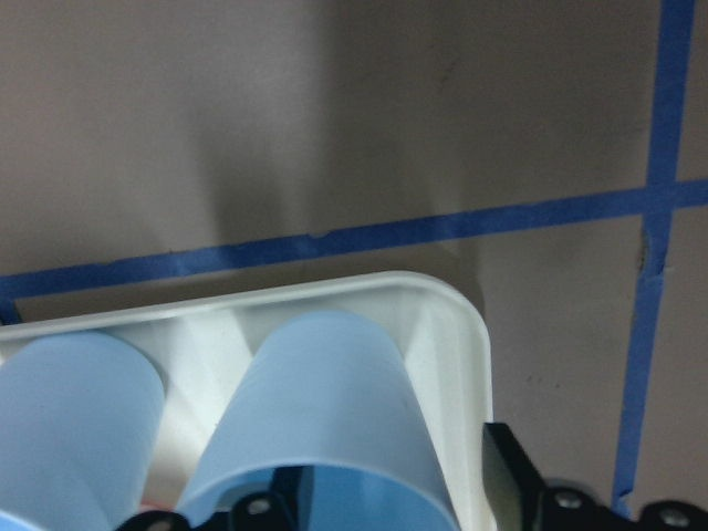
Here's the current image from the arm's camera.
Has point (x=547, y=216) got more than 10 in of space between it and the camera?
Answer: No
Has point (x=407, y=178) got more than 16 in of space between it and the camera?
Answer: No
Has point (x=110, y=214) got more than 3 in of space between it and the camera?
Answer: Yes
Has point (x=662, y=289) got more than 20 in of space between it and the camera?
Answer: No
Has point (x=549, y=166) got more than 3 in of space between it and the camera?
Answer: Yes
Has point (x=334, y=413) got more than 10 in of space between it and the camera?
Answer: No
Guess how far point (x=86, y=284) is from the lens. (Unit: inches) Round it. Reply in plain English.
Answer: Approximately 7 in.
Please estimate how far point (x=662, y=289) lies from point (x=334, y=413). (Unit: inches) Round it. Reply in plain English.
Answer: They're about 6 in apart.
